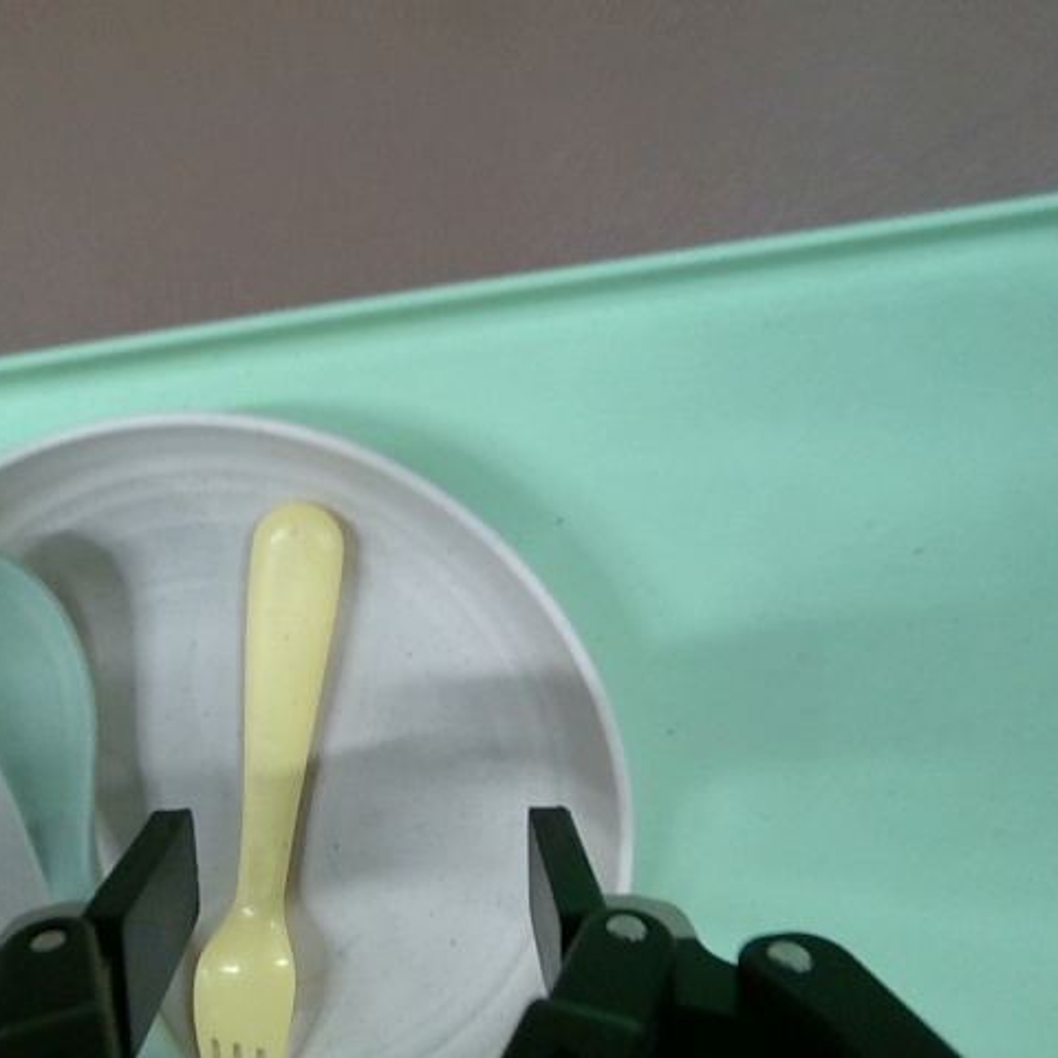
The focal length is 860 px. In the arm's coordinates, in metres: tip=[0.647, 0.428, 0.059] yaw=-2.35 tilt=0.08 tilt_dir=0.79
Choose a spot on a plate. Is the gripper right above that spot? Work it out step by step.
Plate: pixel (463, 717)
Where the gripper would land: (390, 744)
Gap right in the picture ≈ 0.018 m
Gap up in the picture ≈ 0.007 m
Picture right, in the arm's axes = (cos(yaw), sin(yaw)) = (cos(-2.35), sin(-2.35)) = (-0.703, -0.711)
Picture up, in the arm's axes = (-sin(yaw), cos(yaw)) = (0.711, -0.703)
Move = gap right × picture right + gap up × picture up = 0.018 × (-0.703, -0.711) + 0.007 × (0.711, -0.703) = (-0.008, -0.018) m
Target = tip + move = (0.647, 0.428) + (-0.008, -0.018) = (0.639, 0.410) m
Distance to move = √((-0.008)² + (-0.018)²) = 0.01970 m
Lined up (within 0.02 m)? 0.01970 < 0.02, so yes
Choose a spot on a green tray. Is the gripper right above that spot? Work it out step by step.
Green tray: pixel (801, 472)
Where the gripper would land: (390, 744)
Gap right in the picture ≈ 0.101 m
Gap up in the picture ≈ 0.067 m
Picture right, in the arm's axes = (cos(yaw), sin(yaw)) = (cos(-2.35), sin(-2.35)) = (-0.703, -0.711)
Picture up, in the arm's axes = (-sin(yaw), cos(yaw)) = (0.711, -0.703)
Move = gap right × picture right + gap up × picture up = 0.101 × (-0.703, -0.711) + 0.067 × (0.711, -0.703) = (-0.023, -0.119) m
Target = tip + move = (0.647, 0.428) + (-0.023, -0.119) = (0.624, 0.309) m
Distance to move = √((-0.023)² + (-0.119)²) = 0.121 m
Lined up (within 0.02 m)? 0.121 ≥ 0.02, so no
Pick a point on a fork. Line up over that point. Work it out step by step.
Fork: pixel (243, 992)
Where the gripper would land: (390, 744)
Gap right in the picture ≈ -0.038 m
Gap up in the picture ≈ -0.063 m
Picture right, in the arm's axes = (cos(yaw), sin(yaw)) = (cos(-2.35), sin(-2.35)) = (-0.703, -0.711)
Picture up, in the arm's axes = (-sin(yaw), cos(yaw)) = (0.711, -0.703)
Move = gap right × picture right + gap up × picture up = -0.038 × (-0.703, -0.711) + (-0.063) × (0.711, -0.703) = (-0.018, 0.071) m
Target = tip + move = (0.647, 0.428) + (-0.018, 0.071) = (0.629, 0.499) m
Distance to move = √((-0.018)² + 0.071²) = 0.073 m
Lined up to begin with (within 0.02 m)? 0.073 ≥ 0.02, so no
